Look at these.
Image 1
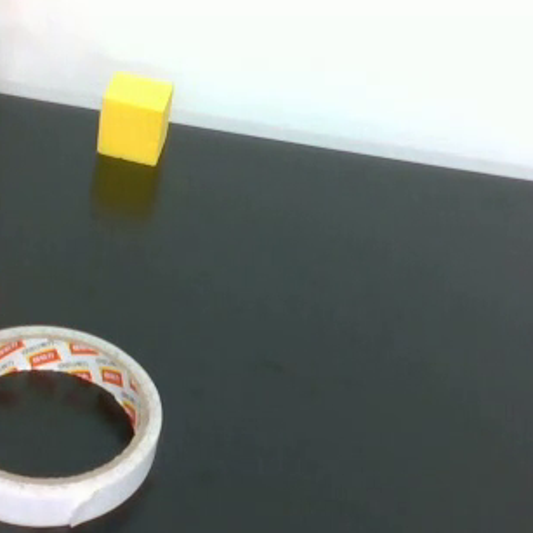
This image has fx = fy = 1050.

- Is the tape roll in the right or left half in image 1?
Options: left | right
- left
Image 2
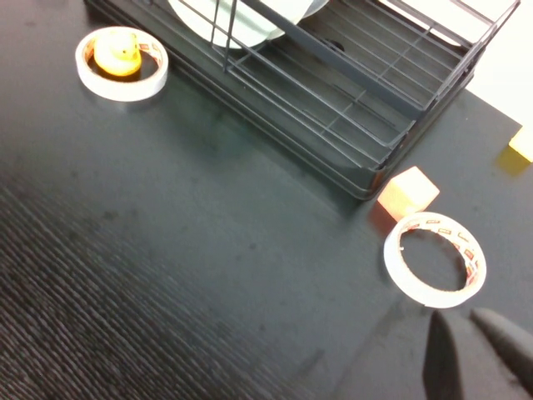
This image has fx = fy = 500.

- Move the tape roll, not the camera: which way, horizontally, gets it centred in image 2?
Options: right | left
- left
